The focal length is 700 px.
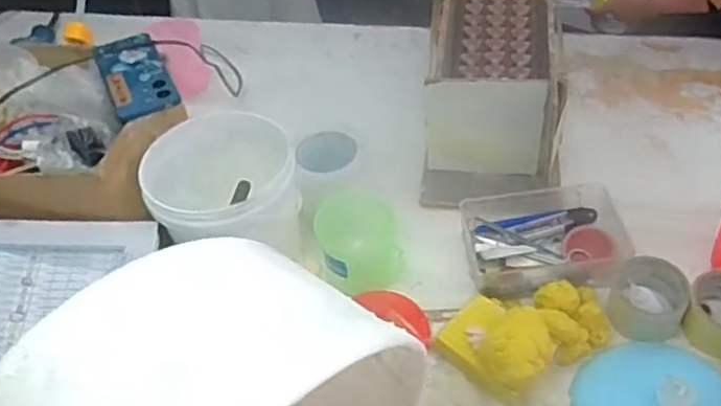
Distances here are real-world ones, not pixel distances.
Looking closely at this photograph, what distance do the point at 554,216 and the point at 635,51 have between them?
463 millimetres

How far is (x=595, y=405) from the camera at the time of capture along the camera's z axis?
0.76 metres

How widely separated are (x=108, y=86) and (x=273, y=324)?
689 millimetres

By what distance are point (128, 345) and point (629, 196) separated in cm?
86.3

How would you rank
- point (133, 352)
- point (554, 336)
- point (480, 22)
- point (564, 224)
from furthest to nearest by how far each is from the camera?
point (480, 22)
point (564, 224)
point (554, 336)
point (133, 352)

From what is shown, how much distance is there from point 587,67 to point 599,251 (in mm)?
436

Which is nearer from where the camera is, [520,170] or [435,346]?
[435,346]

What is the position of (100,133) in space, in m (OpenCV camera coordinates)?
(-0.298, -0.081, 0.841)

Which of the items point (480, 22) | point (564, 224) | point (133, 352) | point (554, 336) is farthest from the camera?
point (480, 22)

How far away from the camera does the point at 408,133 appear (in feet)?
3.54

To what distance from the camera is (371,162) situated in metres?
1.03

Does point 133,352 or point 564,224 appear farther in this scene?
point 564,224

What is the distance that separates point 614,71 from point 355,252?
619mm

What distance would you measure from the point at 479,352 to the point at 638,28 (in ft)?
2.55

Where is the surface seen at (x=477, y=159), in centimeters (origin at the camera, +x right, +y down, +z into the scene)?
(17.0, -6.3, 100.6)

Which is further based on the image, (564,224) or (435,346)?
(564,224)

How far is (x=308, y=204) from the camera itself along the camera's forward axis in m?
0.96

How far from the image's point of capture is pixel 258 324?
0.962 feet

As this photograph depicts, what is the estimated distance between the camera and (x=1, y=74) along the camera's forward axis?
938mm

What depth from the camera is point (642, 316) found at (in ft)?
2.68

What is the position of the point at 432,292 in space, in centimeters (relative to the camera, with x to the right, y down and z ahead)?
(9.4, 11.5, 90.3)

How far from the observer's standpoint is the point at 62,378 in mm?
280

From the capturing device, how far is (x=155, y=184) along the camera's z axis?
86.9cm
